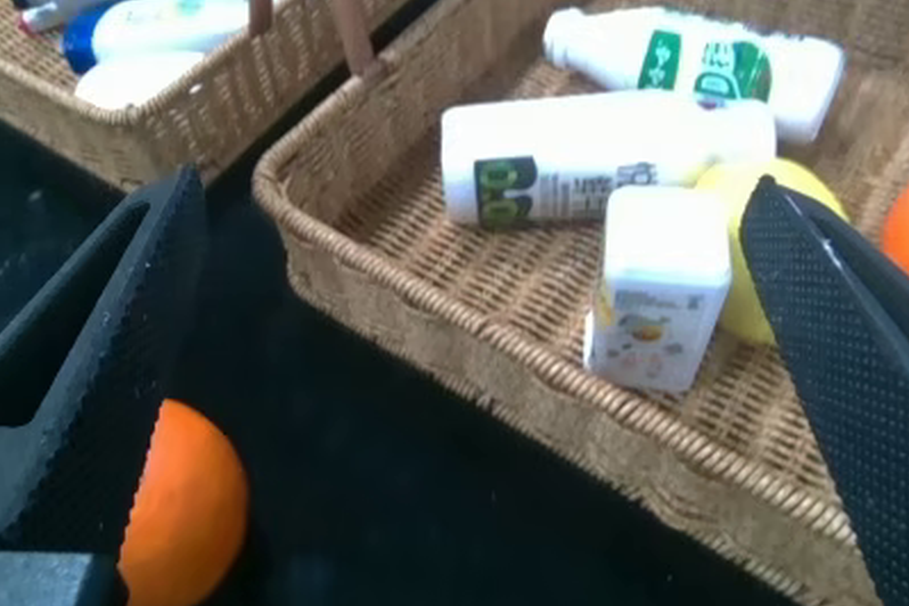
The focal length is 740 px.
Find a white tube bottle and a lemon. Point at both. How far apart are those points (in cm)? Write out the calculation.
White tube bottle: at (668, 51), depth ≈ 37.0 cm
Lemon: at (730, 178), depth ≈ 30.2 cm
Offset in the image plane ≈ 6.9 cm
Depth offset = 37.0 − 30.2 = 6.8 cm
Total distance = √(offset in the image plane² + depth offset²) = √(6.9² + 6.8²) = 9.7 cm
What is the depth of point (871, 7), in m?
0.40
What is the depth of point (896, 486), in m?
0.09
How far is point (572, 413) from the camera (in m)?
0.27
